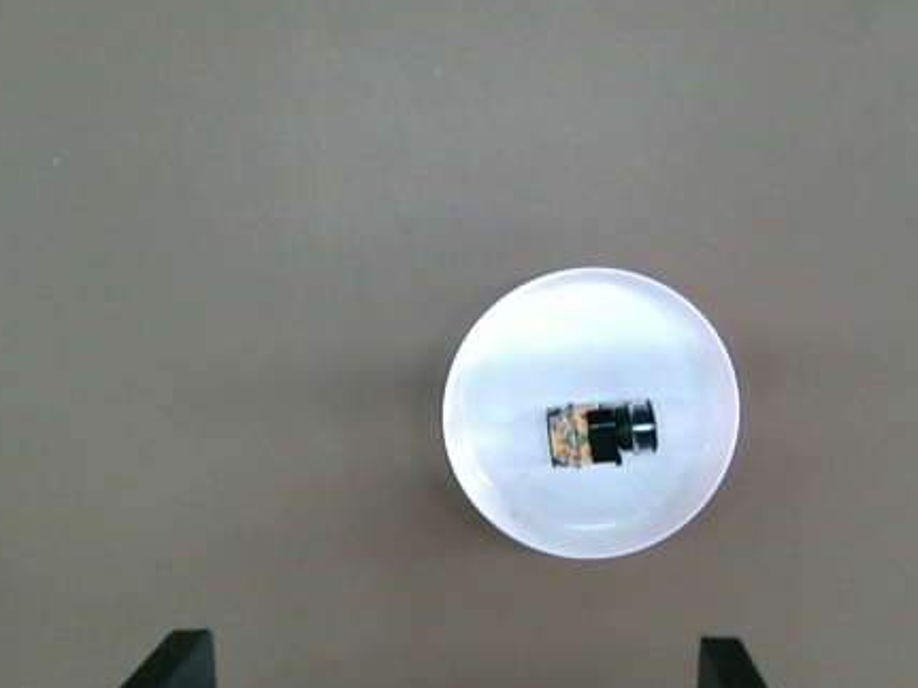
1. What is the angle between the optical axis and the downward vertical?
approximately 8°
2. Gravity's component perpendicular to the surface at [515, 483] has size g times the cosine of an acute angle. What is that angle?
approximately 6°
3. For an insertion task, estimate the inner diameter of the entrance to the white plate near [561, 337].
approximately 6.8 inches
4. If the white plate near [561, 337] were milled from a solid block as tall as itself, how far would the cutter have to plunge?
approximately 0.6 inches
